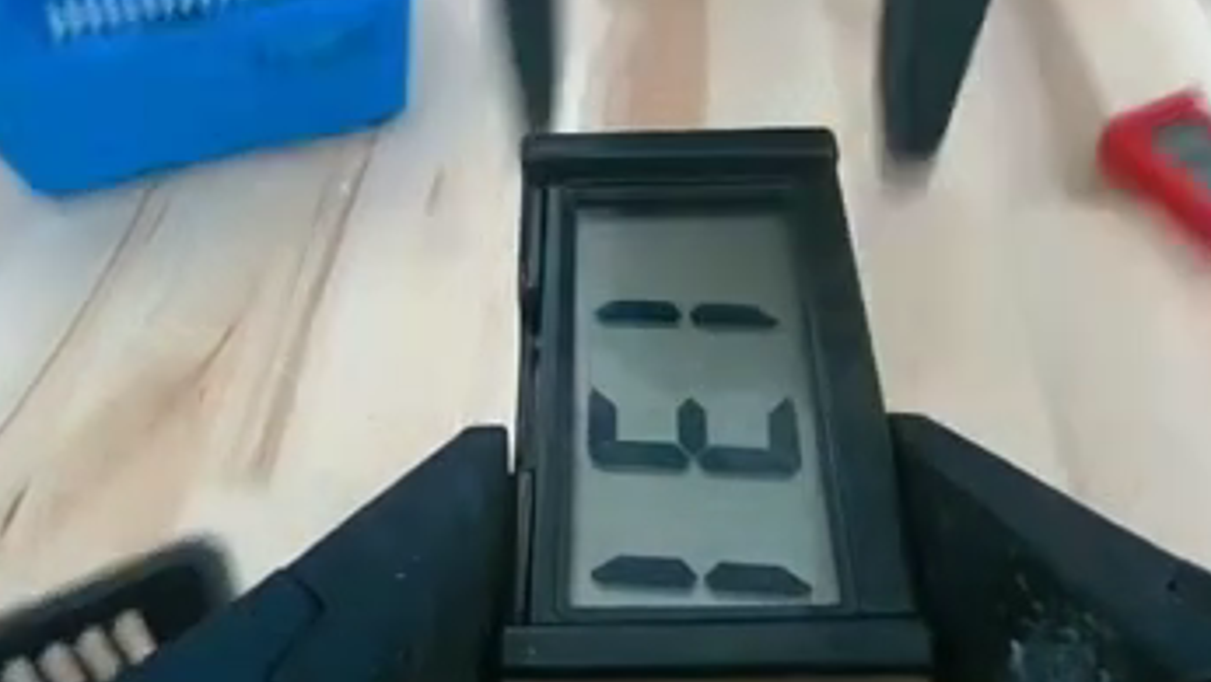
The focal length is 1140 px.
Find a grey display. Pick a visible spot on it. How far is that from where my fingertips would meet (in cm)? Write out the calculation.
Where the fingertips would meet: at (704, 467), depth ≈ 11.0 cm
Grey display: at (698, 491), depth ≈ 9.6 cm
Ahead = object depth - fingertip depth = 9.6 - 11.0 = -1.4 cm
Right of the fingertips ≈ -0.2 cm
Down from the fingertips ≈ 0.0 cm
Distance = sqrt(ahead^2 + right^2 + down^2) = sqrt((-1.4)^2 + (-0.2)^2 + 0.0^2) = 1.4 cm
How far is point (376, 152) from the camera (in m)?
0.38
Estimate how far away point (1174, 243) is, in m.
0.33
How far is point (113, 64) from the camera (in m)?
0.35
